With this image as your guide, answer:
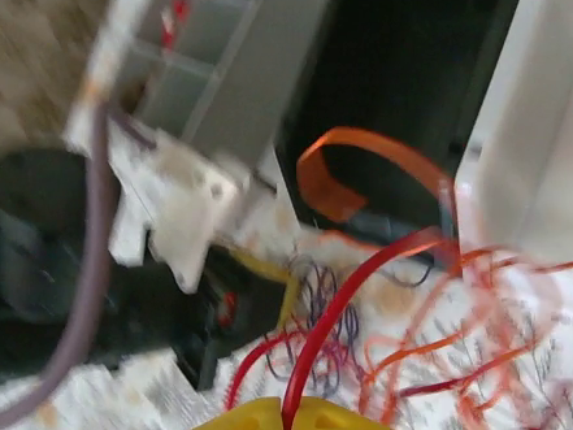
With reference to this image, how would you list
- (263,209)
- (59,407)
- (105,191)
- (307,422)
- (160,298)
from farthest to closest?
(59,407), (263,209), (160,298), (105,191), (307,422)

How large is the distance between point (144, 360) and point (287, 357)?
6.62 inches

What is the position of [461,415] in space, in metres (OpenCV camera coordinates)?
(0.097, 0.111, 0.278)

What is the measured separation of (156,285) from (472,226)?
6.68 inches

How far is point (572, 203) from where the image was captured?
0.886 ft

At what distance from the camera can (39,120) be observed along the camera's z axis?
0.74 metres

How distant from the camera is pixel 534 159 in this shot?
0.879 feet

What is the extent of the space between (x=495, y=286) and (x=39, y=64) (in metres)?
0.70

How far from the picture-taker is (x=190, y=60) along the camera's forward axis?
0.43m

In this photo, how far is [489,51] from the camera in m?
0.24

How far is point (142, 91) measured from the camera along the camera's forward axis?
0.49 meters

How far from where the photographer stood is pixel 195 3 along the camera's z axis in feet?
1.37

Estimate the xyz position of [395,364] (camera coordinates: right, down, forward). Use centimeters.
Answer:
(6.7, 9.2, 31.1)

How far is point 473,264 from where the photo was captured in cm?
26.5

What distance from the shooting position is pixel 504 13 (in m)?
0.24

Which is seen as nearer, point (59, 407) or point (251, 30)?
point (251, 30)

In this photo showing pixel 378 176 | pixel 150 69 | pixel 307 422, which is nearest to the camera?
pixel 307 422

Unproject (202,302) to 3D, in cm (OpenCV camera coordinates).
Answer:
(-4.8, 4.9, 28.7)

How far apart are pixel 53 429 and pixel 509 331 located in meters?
0.48

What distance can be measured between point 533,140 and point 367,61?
4.73 inches

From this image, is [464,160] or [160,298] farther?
[160,298]

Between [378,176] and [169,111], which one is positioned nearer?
[378,176]

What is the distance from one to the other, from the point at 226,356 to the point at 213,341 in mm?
16
